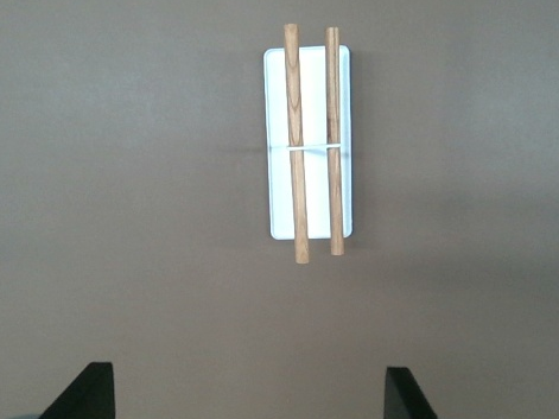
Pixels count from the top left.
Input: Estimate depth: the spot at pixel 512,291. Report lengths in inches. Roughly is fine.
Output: 24 inches
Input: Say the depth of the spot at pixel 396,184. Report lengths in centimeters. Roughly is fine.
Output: 59 centimeters
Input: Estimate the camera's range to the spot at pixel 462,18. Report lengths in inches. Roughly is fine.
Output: 22 inches
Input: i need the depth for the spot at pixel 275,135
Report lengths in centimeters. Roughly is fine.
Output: 59 centimeters
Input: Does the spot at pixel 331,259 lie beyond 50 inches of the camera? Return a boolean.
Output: false
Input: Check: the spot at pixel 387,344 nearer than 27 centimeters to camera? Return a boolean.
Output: false
